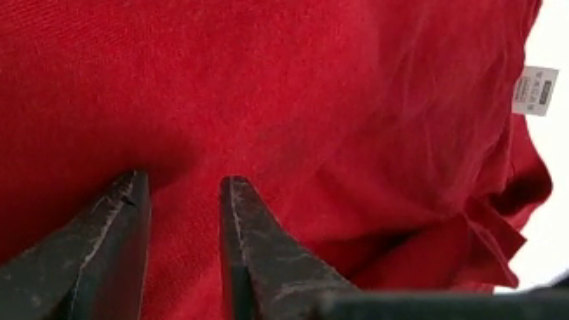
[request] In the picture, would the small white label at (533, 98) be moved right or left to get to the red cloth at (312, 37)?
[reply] left
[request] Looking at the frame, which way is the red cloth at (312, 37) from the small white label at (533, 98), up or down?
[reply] up
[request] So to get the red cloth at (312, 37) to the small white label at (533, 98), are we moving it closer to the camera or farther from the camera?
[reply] farther
